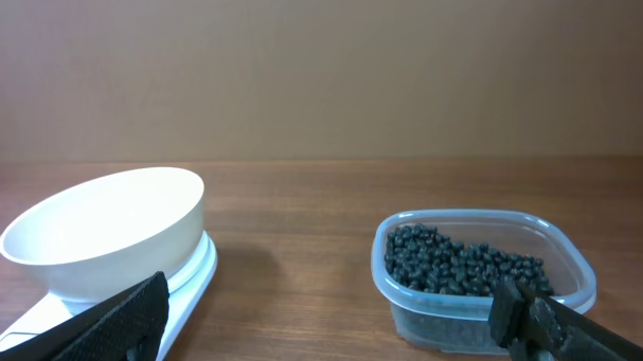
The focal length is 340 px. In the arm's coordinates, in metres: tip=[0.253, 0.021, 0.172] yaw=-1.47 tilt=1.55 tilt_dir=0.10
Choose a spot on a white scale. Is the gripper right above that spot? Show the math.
White scale: pixel (53, 311)
Going straight down, the gripper lands: below the image
Error right in the image ≈ -0.274 m
Error up in the image ≈ 0.154 m
Image right, in the arm's axes = (cos(yaw), sin(yaw)) = (cos(-1.47), sin(-1.47)) = (0.101, -0.995)
Image up, in the arm's axes = (-sin(yaw), cos(yaw)) = (0.995, 0.101)
Move = error right × image right + error up × image up = -0.274 × (0.101, -0.995) + 0.154 × (0.995, 0.101) = (0.126, 0.288) m
Target = tip + move = (0.253, 0.021) + (0.126, 0.288) = (0.379, 0.309) m
Length of the move = √(0.126² + 0.288²) = 0.314 m
Lined up (within 0.02 m)? 0.314 ≥ 0.02, so no
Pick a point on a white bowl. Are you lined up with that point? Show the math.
White bowl: pixel (111, 232)
Going straight down, the gripper lands: below the image
Error right in the image ≈ -0.263 m
Error up in the image ≈ 0.241 m
Image right, in the arm's axes = (cos(yaw), sin(yaw)) = (cos(-1.47), sin(-1.47)) = (0.101, -0.995)
Image up, in the arm's axes = (-sin(yaw), cos(yaw)) = (0.995, 0.101)
Move = error right × image right + error up × image up = -0.263 × (0.101, -0.995) + 0.241 × (0.995, 0.101) = (0.213, 0.286) m
Target = tip + move = (0.253, 0.021) + (0.213, 0.286) = (0.466, 0.307) m
Length of the move = √(0.213² + 0.286²) = 0.357 m
Lined up (within 0.02 m)? 0.357 ≥ 0.02, so no
